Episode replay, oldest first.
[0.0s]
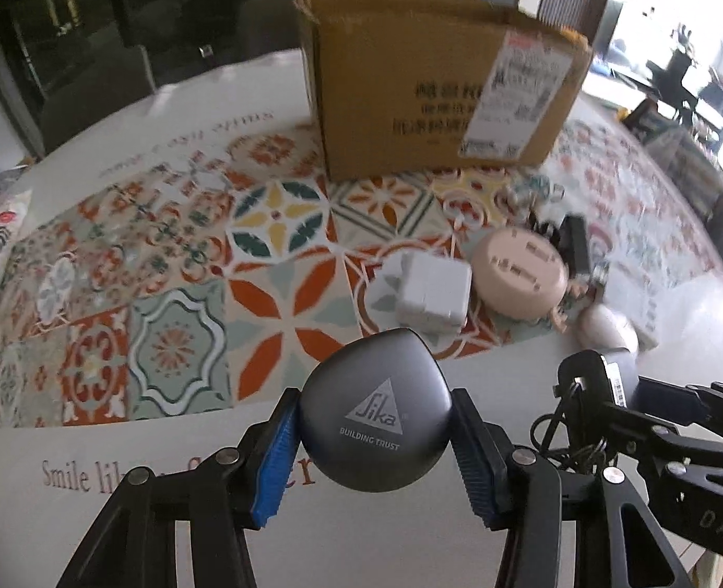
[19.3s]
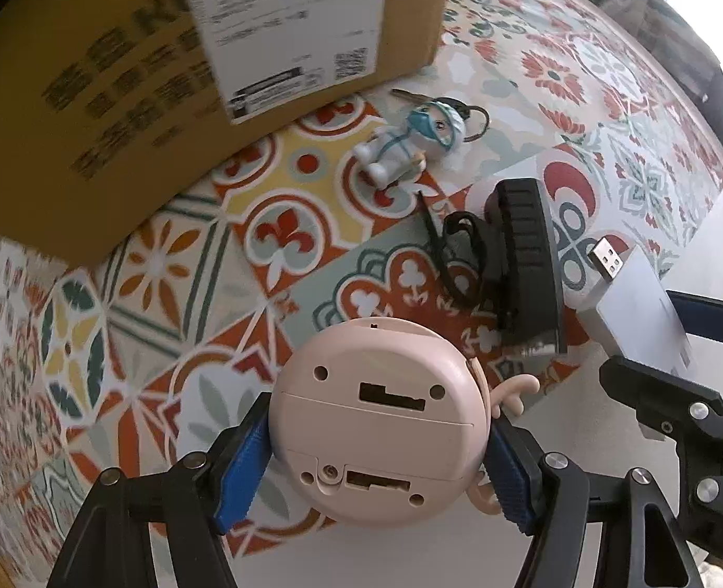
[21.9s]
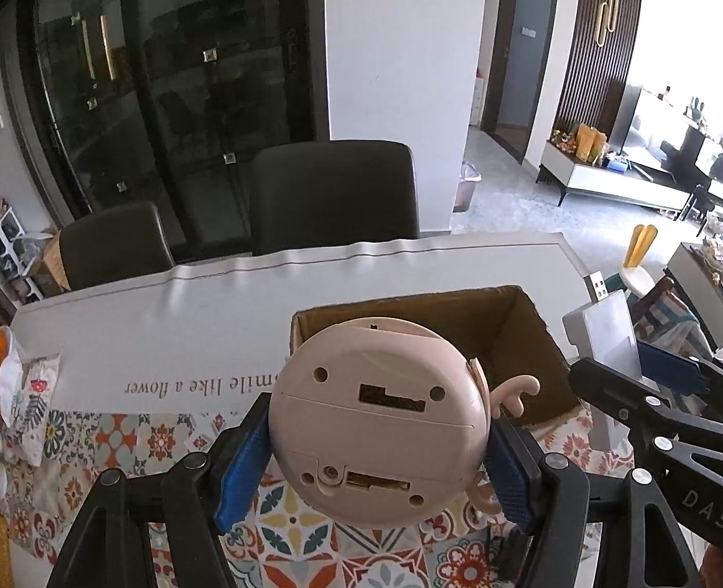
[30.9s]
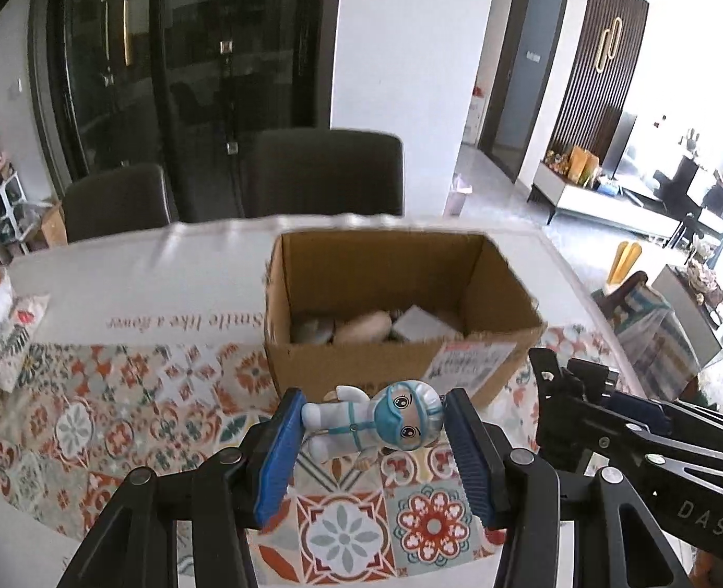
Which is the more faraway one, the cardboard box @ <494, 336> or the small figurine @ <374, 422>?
The cardboard box
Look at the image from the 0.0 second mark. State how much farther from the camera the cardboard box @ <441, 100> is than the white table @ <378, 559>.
0.070 m
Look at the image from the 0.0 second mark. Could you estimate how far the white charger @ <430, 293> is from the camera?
0.184 m
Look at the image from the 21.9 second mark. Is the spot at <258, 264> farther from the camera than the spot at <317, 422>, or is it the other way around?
The spot at <258, 264>
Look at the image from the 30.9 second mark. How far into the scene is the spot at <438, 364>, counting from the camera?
0.244 m
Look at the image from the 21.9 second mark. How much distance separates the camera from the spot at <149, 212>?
0.521 m
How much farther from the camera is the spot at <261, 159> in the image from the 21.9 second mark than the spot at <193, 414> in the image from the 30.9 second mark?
0.312 m
